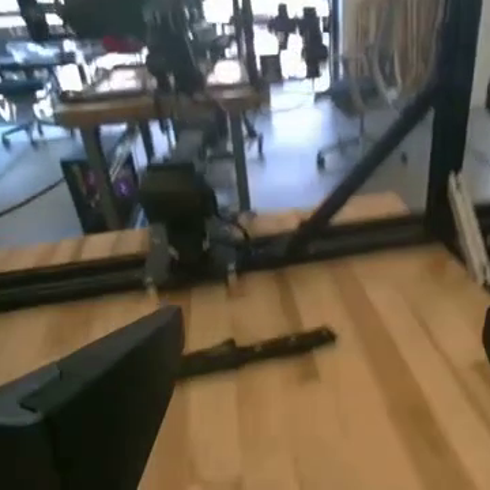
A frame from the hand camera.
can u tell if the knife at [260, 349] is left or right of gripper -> left
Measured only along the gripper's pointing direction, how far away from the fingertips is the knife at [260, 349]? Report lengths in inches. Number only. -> 12.0
